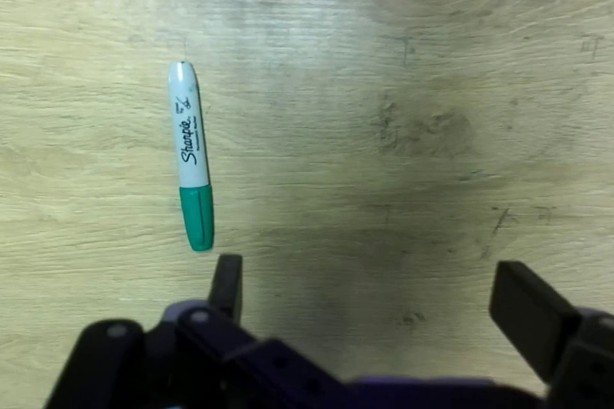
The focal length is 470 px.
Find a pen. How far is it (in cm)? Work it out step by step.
Pixel: (185, 104)
Edges: (181, 61), (201, 250)
Apparent size = √((201 − 181)² + (250 − 61)²) = 190 px
Physical size ≈ 13.9 cm
Distance = focal length × physical size / apparent size = 470 × 13.9 / 190 = 34.4 cm
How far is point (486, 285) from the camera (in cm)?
38.0
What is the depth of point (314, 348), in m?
0.406
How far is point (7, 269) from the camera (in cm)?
38.7
